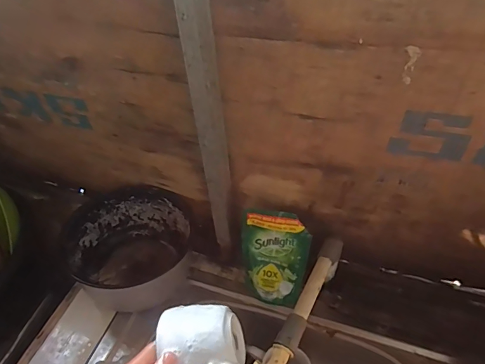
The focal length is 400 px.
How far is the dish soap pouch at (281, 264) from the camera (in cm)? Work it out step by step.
Edges: (277, 211), (277, 305)
True span ≈ 16.3 cm
Apparent span = 305 - 211 = 94 px
Distance from the camera = focal length * true span / apparent span = 400 * 16.3 / 94 = 69.4 cm
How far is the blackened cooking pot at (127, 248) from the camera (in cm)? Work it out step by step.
Edges: (62, 246), (190, 246)
True span ≈ 24.8 cm
Apparent span = 190 - 62 = 128 px
Distance from the camera = focal length * true span / apparent span = 400 * 24.8 / 128 = 77.5 cm
